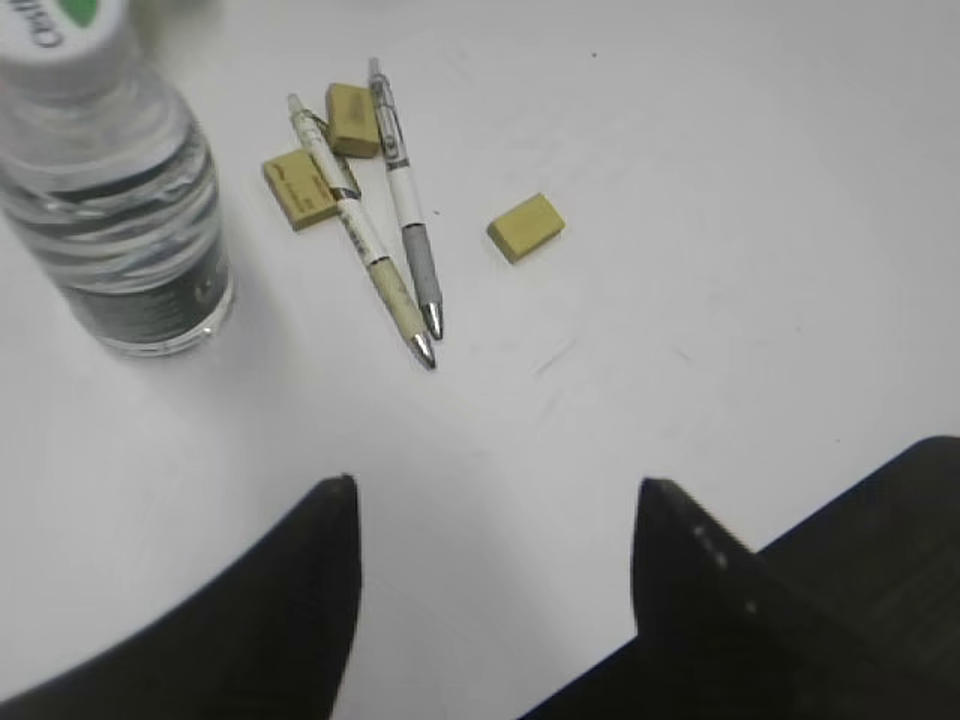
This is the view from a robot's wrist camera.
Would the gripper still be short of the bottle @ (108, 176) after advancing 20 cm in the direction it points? no
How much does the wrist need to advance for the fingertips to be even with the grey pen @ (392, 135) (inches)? around 10.3 in
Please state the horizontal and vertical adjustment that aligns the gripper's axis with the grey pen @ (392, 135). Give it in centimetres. 4.6 cm to the left; 3.7 cm up
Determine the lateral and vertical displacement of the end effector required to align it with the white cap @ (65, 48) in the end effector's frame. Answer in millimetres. 88 mm to the left; 76 mm up
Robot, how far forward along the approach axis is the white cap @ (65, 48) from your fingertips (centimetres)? around 6.3 cm
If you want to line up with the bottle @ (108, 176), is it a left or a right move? left
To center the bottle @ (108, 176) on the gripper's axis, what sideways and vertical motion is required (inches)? 3.7 in to the left; 1.8 in up
